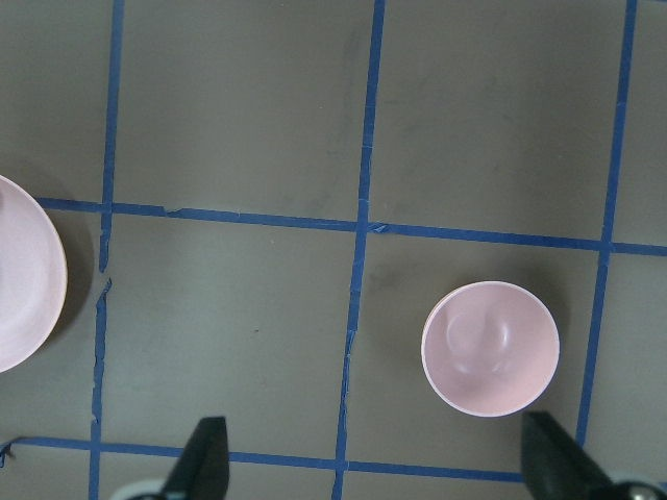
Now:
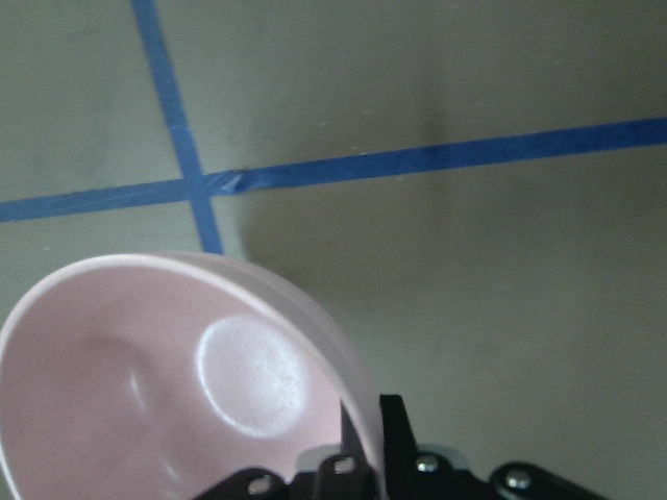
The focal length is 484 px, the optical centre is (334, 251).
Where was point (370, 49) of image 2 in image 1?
[453, 187]
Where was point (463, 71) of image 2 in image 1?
[486, 203]
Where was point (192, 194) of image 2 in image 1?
[359, 229]
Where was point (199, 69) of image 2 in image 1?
[381, 178]
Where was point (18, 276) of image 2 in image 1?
[247, 253]
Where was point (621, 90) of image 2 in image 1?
[542, 223]
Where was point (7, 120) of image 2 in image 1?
[281, 178]
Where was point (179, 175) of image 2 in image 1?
[356, 220]
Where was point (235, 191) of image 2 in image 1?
[380, 232]
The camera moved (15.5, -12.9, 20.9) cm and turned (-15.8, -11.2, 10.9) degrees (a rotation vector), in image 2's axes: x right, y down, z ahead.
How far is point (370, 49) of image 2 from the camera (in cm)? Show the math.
Match in image 1: (453, 187)
Lens distortion: small
Corrected for the turn = (453, 187) rotated by (15.8, 11.2, -10.9) degrees = (545, -4)
Parallax in x = 545 − 370 = 175 px
Pixels from centre = 545 − 334 = 211 px
Depth = (focal length × move right − pixels from centre × move ahead) / parallax = (484 × 15.5 − 211 × 20.9) / 175 = (7502 − 4409.9) / 175 = 3092.1 / 175 = 17.7 cm
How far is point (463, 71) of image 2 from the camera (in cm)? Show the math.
Match in image 1: (486, 203)
Lens distortion: small
Corrected for the turn = (486, 203) rotated by (15.8, 11.2, -10.9) degrees = (588, 6)
Parallax in x = 588 − 463 = 125 px
Pixels from centre = 588 − 334 = 254 px
Depth = (focal length × move right − pixels from centre × move ahead) / parallax = (484 × 15.5 − 254 × 20.9) / 125 = (7502 − 5308.6) / 125 = 2193.4 / 125 = 17.5 cm
